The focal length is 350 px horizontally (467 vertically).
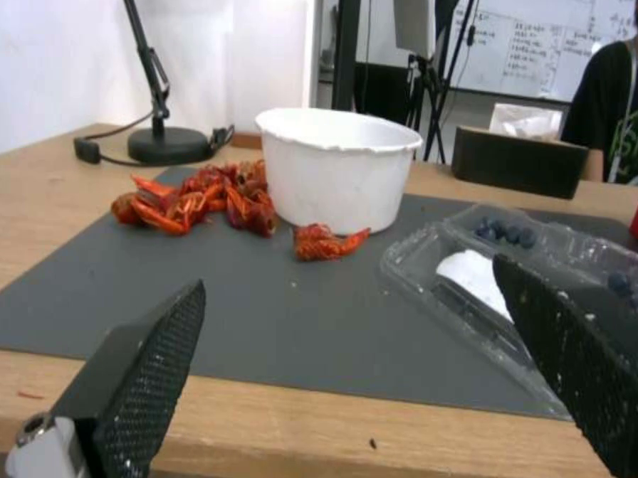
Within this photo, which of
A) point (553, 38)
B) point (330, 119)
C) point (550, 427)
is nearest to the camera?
point (550, 427)

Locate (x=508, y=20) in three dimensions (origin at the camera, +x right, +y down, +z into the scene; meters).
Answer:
(1.241, -1.075, 2.306)

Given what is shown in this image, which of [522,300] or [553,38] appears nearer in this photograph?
[522,300]

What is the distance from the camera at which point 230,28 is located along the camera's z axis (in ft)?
2.411

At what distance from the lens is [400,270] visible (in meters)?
0.363

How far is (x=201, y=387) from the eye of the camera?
0.233 meters

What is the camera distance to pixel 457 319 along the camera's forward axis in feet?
1.045

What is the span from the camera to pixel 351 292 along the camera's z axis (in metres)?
0.341

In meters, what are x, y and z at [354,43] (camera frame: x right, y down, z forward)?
(0.088, -0.362, 0.870)

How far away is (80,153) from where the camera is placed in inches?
22.91

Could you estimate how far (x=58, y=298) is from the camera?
28.9cm

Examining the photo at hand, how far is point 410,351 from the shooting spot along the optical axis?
282mm

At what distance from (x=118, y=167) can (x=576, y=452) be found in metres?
0.641

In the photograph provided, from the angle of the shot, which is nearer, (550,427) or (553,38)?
(550,427)

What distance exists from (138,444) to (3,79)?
100.2 cm

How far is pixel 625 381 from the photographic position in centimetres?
7.0

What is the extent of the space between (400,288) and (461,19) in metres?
2.425

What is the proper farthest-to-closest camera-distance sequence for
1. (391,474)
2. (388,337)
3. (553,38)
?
(553,38) > (388,337) > (391,474)

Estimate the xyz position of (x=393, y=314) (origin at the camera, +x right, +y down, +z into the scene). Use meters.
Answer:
(0.068, 0.052, 0.319)

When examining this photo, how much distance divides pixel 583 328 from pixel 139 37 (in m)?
0.744

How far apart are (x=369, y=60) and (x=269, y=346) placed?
251.2 cm

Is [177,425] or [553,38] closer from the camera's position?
[177,425]

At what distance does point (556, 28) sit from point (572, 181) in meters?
2.199
